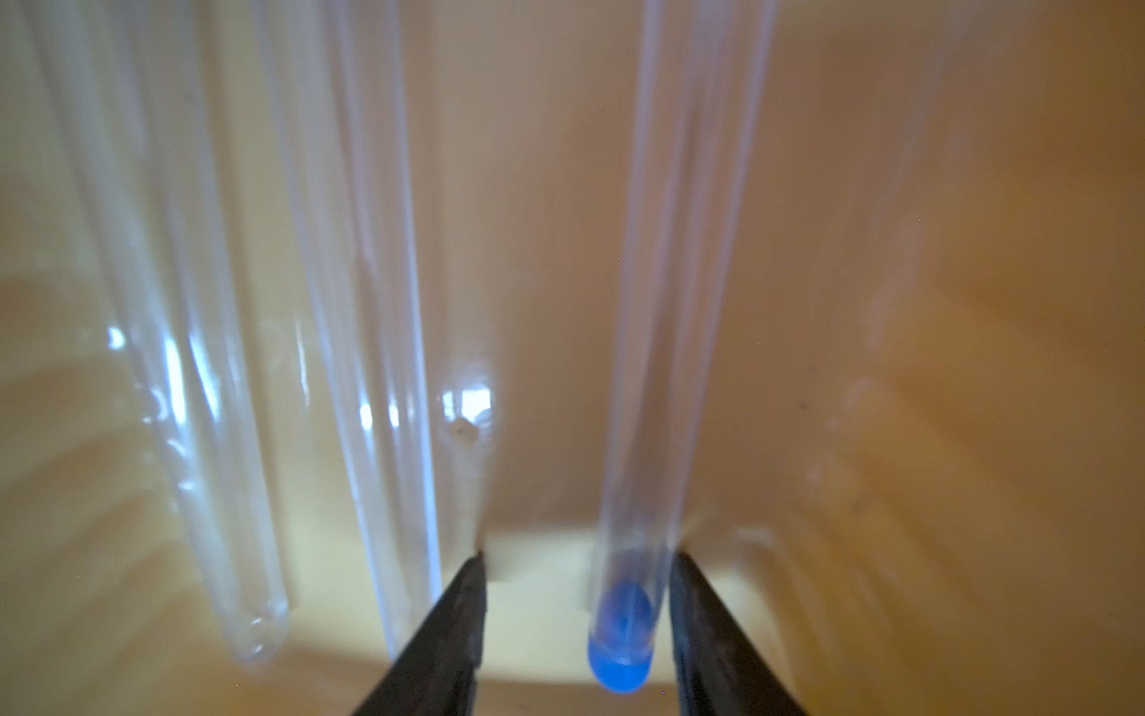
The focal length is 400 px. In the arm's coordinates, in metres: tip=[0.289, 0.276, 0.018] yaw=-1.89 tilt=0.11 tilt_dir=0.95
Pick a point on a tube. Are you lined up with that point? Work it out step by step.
Tube: at (121, 61)
Spot straight below the gripper: (576, 572)
Error right in the picture ≈ -0.069 m
Error up in the picture ≈ 0.096 m
Picture right, in the arm's axes = (cos(yaw), sin(yaw)) = (cos(-1.89), sin(-1.89)) = (-0.314, -0.949)
Picture up, in the arm's axes = (-sin(yaw), cos(yaw)) = (0.949, -0.314)
Move = error right × picture right + error up × picture up = -0.069 × (-0.314, -0.949) + 0.096 × (0.949, -0.314) = (0.113, 0.035) m
Goal = tip + move = (0.289, 0.276) + (0.113, 0.035) = (0.402, 0.311) m
Length of the move = √(0.113² + 0.035²) = 0.118 m
Lined up (within 0.02 m)? 0.118 ≥ 0.02, so no
